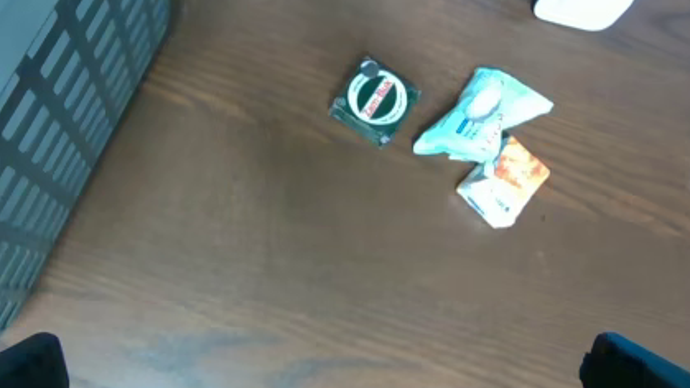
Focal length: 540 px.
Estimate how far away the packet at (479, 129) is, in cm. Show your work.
Real span ≈ 9.7 cm
Endpoints: (455, 158), (519, 82)
Apparent span = sqrt((519 - 455)^2 + (158 - 82)^2) = 99 px
Depth = focal length * real span / apparent span = 540 * 9.7 / 99 = 52.9 cm
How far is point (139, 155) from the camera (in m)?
0.475
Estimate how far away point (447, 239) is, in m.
0.497
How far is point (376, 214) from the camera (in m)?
0.493
